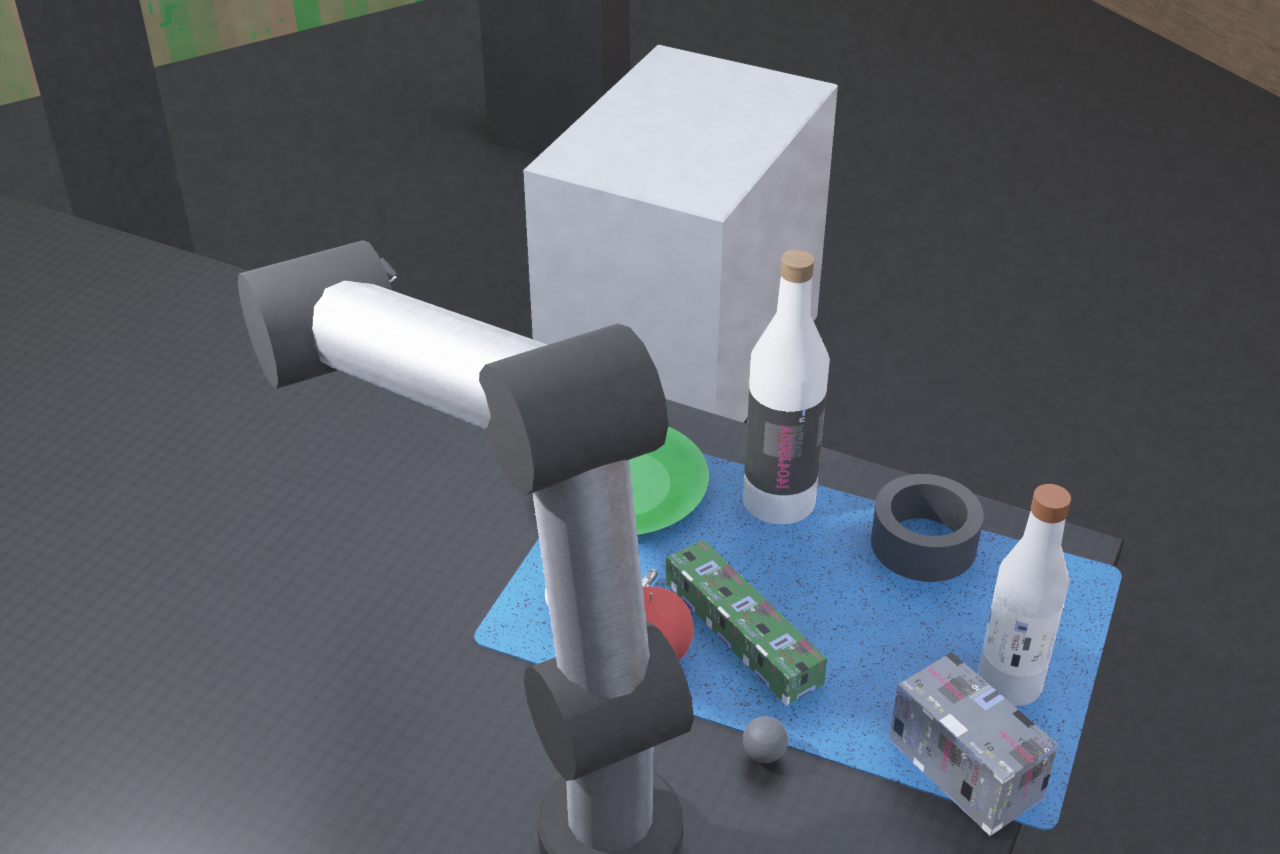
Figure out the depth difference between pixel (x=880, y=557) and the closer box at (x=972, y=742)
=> 0.9 feet.
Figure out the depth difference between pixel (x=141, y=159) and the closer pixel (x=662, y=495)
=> 4.3 feet.
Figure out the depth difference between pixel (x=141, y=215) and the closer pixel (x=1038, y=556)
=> 5.5 feet.
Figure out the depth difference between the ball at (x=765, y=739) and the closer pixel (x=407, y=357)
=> 0.8 feet.
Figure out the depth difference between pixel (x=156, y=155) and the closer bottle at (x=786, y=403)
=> 4.8 feet.
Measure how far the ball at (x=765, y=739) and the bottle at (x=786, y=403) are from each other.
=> 1.1 feet.
